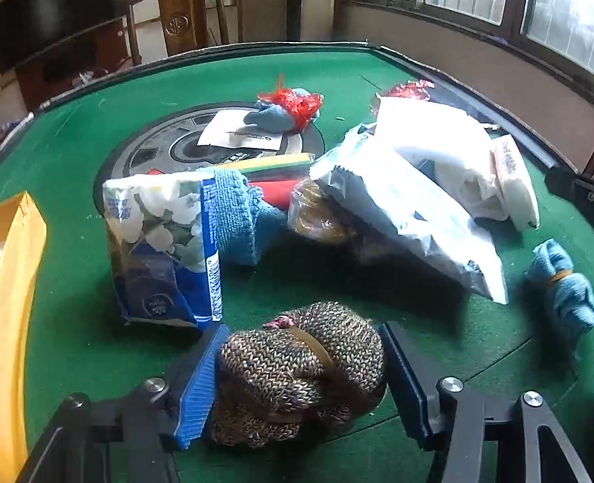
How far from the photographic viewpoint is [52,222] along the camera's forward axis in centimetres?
20.3

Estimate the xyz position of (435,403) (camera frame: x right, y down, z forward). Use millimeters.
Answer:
(38, 44, 65)

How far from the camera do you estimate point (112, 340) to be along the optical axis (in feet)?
0.45

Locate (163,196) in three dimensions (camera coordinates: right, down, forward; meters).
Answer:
(-0.057, -0.019, 0.115)

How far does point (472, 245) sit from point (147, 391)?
176 mm

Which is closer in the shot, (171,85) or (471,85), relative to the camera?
(171,85)

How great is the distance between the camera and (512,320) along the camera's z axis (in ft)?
0.48

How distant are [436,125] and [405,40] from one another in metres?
1.53

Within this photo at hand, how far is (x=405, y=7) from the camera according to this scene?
119.5 cm

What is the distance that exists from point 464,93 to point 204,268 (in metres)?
0.53

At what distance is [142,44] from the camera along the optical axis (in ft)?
5.56

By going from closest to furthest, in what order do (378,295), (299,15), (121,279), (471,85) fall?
(121,279)
(378,295)
(471,85)
(299,15)

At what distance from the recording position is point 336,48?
576 mm

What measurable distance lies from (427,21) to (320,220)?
60.41 inches

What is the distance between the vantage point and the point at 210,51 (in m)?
0.55

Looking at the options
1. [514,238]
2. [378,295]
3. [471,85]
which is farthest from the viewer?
[471,85]

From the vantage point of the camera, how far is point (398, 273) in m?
0.17

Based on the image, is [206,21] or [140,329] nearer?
[140,329]

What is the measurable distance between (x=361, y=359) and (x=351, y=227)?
82 mm

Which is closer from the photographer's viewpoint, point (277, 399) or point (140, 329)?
point (277, 399)

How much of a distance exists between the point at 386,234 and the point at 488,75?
1.22 m

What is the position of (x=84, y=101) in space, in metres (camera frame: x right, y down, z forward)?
(-0.432, -0.288, 0.435)

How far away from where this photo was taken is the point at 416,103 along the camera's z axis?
22.7cm
